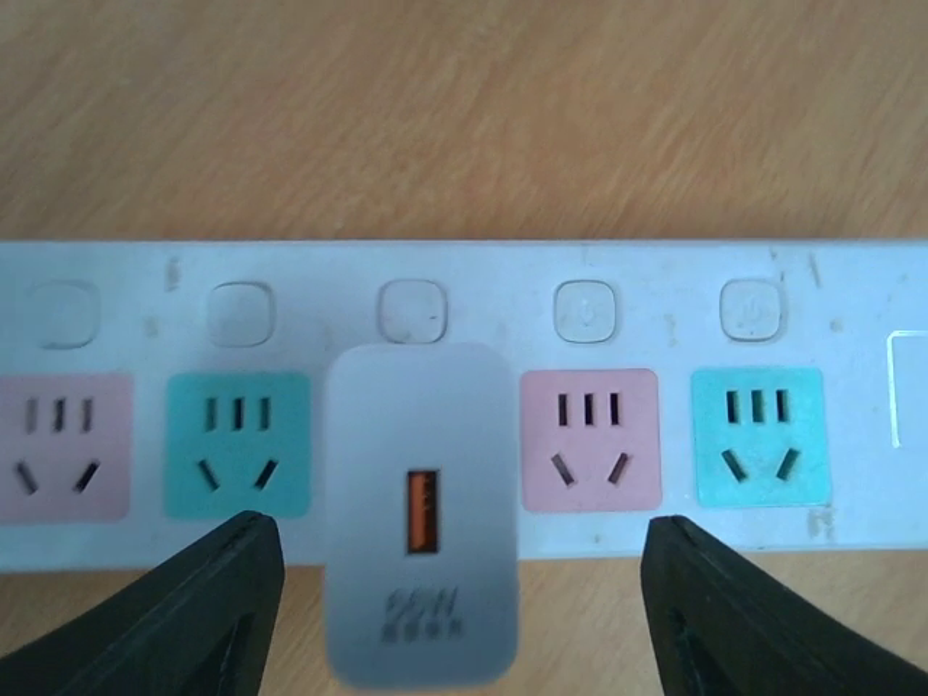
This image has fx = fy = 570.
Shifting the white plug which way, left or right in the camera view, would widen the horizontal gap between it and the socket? Left.
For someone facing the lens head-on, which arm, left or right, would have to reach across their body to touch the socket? Right.
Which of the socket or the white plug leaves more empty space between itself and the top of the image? The white plug.
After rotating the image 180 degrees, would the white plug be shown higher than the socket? Yes.
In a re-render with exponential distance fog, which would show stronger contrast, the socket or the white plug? The white plug.
